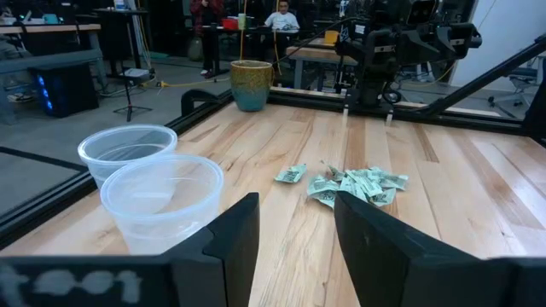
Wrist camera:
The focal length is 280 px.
Q: Of point (153, 39) and point (515, 119), which is a longer way from the camera?
A: point (153, 39)
Q: Of point (54, 66) and point (381, 140), which is a longer way from the camera?
A: point (54, 66)
Q: Of point (119, 66) and point (299, 82), which is a longer way from the camera?
A: point (119, 66)
Q: how far away is point (333, 132) from the camera in this shot
A: 2.0 ft
Q: Please determine how far apart point (153, 39) and point (119, 66) are.
A: 4.0 ft
Q: In the actual world, point (54, 66) is how far from point (515, 119)?
A: 11.6 ft
Q: Estimate, in the real 3D scene, the distance from point (299, 82) to point (333, 132).
A: 5.1 ft
